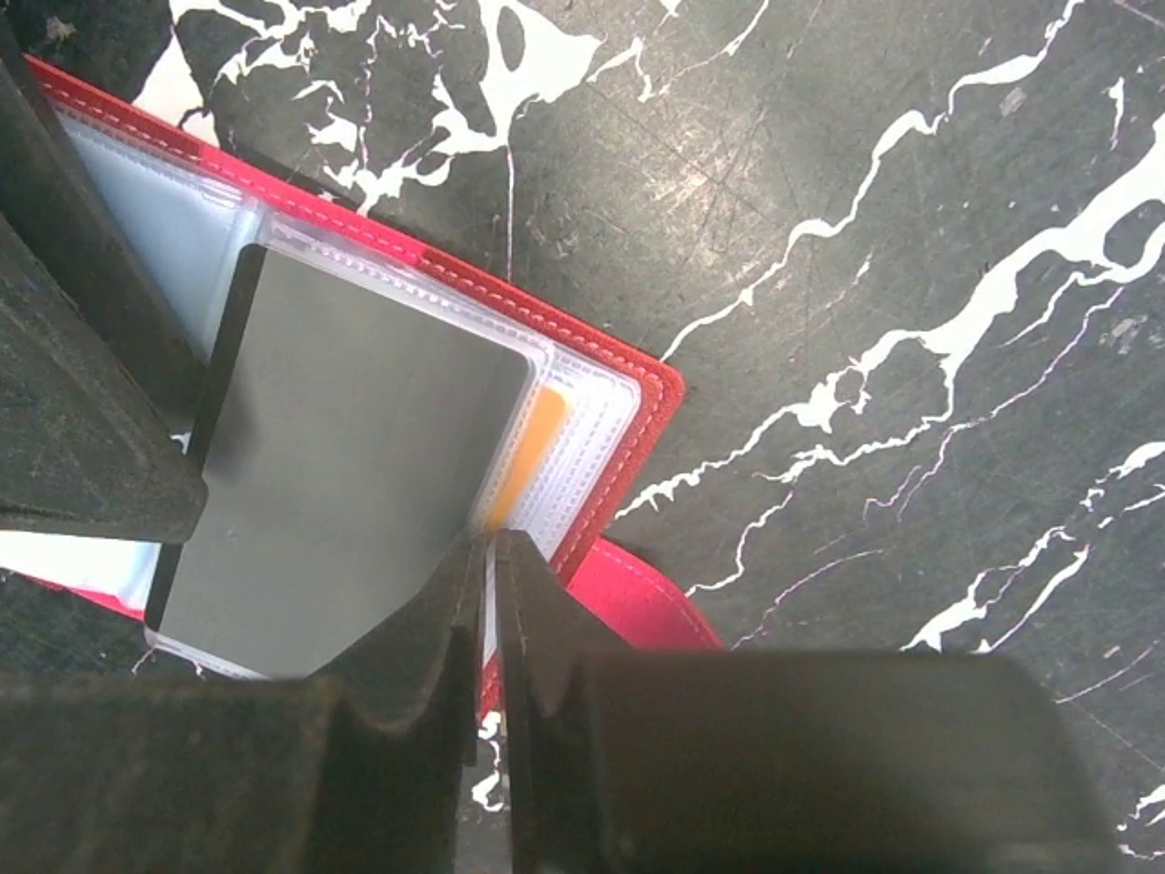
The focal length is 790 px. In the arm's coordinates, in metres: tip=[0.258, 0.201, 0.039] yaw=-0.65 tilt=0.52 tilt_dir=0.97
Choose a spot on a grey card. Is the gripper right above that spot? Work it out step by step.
Grey card: pixel (346, 456)
Spot straight below the gripper: (493, 493)
Error right in the picture ≈ -0.025 m
Error up in the picture ≈ 0.018 m
Picture right, in the arm's axes = (cos(yaw), sin(yaw)) = (cos(-0.65), sin(-0.65)) = (0.796, -0.605)
Picture up, in the arm's axes = (-sin(yaw), cos(yaw)) = (0.605, 0.796)
Move = error right · picture right + error up · picture up = -0.025 · (0.796, -0.605) + 0.018 · (0.605, 0.796) = (-0.009, 0.029) m
New position = tip + move = (0.258, 0.201) + (-0.009, 0.029) = (0.249, 0.230) m
Distance to move = √((-0.009)² + 0.029²) = 0.030 m
Lined up (within 0.02 m)? 0.030 ≥ 0.02, so no
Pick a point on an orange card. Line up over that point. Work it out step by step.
Orange card: pixel (541, 445)
Spot straight below the gripper: (493, 493)
Error right in the picture ≈ 0.010 m
Error up in the picture ≈ 0.019 m
Picture right, in the arm's axes = (cos(yaw), sin(yaw)) = (cos(-0.65), sin(-0.65)) = (0.796, -0.605)
Picture up, in the arm's axes = (-sin(yaw), cos(yaw)) = (0.605, 0.796)
Move = error right · picture right + error up · picture up = 0.010 · (0.796, -0.605) + 0.019 · (0.605, 0.796) = (0.019, 0.009) m
New position = tip + move = (0.258, 0.201) + (0.019, 0.009) = (0.277, 0.210) m
Distance to move = √(0.019² + 0.009²) = 0.021 m
Lined up before the move (within 0.02 m)? 0.021 ≥ 0.02, so no
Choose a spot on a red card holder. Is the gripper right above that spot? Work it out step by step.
Red card holder: pixel (623, 392)
Spot straight below the gripper: (493, 493)
Error right in the picture ≈ 0.026 m
Error up in the picture ≈ 0.027 m
Picture right, in the arm's axes = (cos(yaw), sin(yaw)) = (cos(-0.65), sin(-0.65)) = (0.796, -0.605)
Picture up, in the arm's axes = (-sin(yaw), cos(yaw)) = (0.605, 0.796)
Move = error right · picture right + error up · picture up = 0.026 · (0.796, -0.605) + 0.027 · (0.605, 0.796) = (0.037, 0.006) m
New position = tip + move = (0.258, 0.201) + (0.037, 0.006) = (0.295, 0.207) m
Distance to move = √(0.037² + 0.006²) = 0.037 m
Lined up (within 0.02 m)? 0.037 ≥ 0.02, so no
